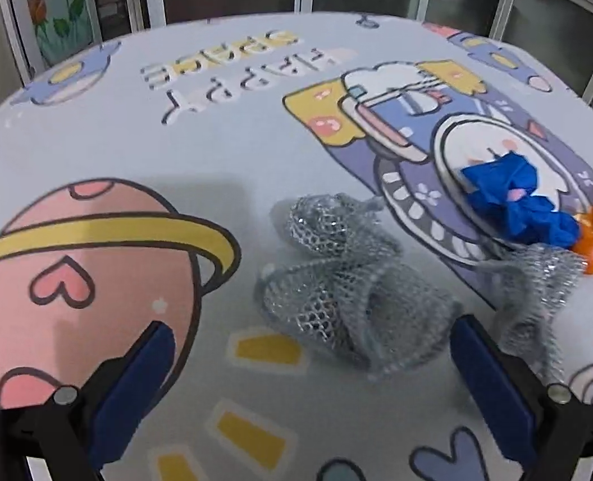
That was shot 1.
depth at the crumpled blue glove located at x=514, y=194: 176mm.
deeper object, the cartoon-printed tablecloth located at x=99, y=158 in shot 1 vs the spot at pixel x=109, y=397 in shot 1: The cartoon-printed tablecloth located at x=99, y=158 in shot 1.
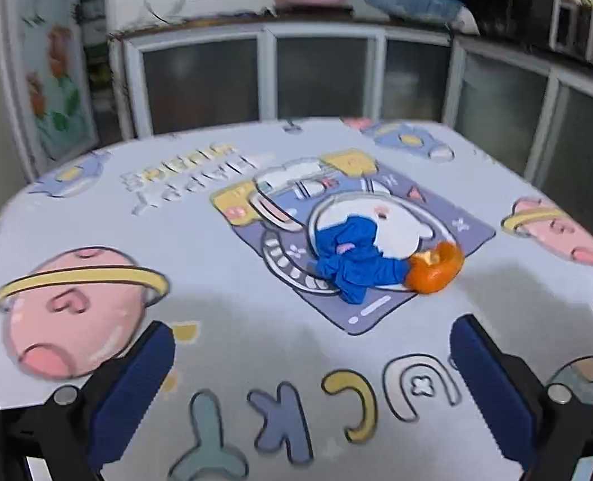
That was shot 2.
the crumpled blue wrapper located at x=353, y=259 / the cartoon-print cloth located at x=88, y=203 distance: 336mm.
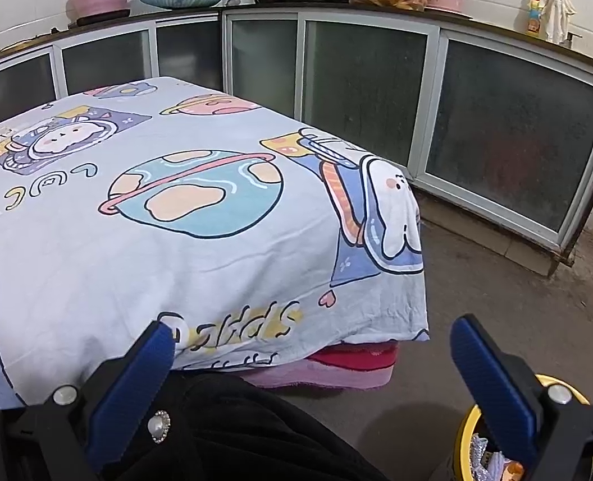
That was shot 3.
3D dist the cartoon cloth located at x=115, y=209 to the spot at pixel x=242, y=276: 131mm.
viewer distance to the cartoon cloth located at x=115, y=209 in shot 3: 278mm.
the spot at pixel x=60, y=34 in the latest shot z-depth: 971mm.
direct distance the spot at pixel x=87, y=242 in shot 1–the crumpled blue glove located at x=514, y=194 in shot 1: 250mm.
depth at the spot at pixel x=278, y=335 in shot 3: 342mm.
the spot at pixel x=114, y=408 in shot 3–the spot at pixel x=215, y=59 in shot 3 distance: 1891mm.
